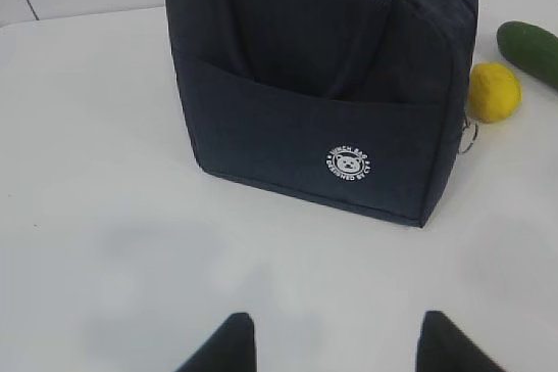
Q: i need the depth for the bag at [315, 98]
Measure in mm. No need to be exact.
A: Around 351 mm.
Q: Determine the lateral and vertical displacement of the end effector required to align it with the bag at [315, 98] in the gripper's frame. Measure in mm. No need to be exact.
A: Left 11 mm / up 23 mm.
